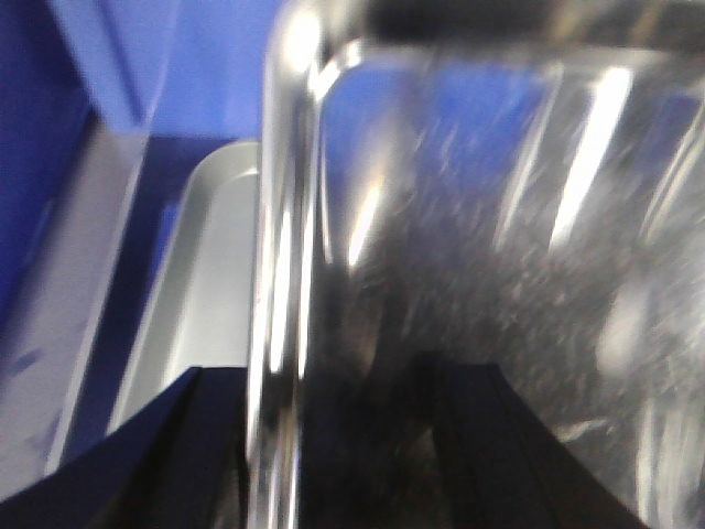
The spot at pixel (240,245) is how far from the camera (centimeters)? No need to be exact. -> 28 centimeters
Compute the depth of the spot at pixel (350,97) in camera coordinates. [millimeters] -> 157 millimeters
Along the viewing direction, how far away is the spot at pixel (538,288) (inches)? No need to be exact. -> 6 inches
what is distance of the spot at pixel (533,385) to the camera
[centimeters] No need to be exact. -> 14 centimeters
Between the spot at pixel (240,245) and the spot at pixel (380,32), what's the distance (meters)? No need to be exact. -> 0.15 meters
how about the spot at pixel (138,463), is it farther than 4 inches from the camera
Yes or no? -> No
